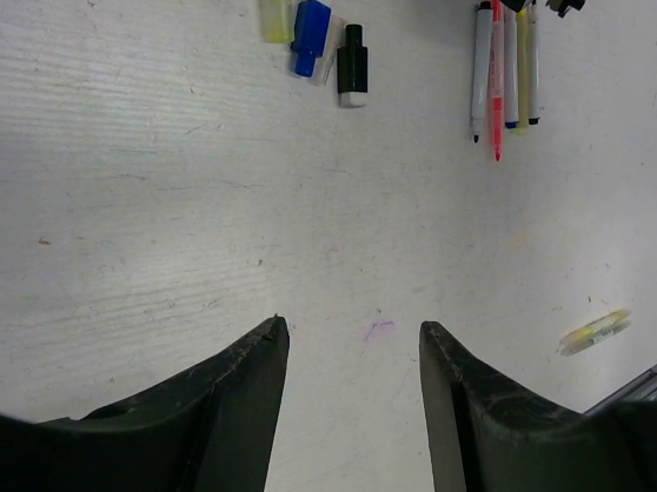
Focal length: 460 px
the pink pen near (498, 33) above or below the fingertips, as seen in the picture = above
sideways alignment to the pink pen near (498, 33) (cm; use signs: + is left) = -9.1
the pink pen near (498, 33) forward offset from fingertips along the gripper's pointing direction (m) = 0.242
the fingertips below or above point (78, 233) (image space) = below
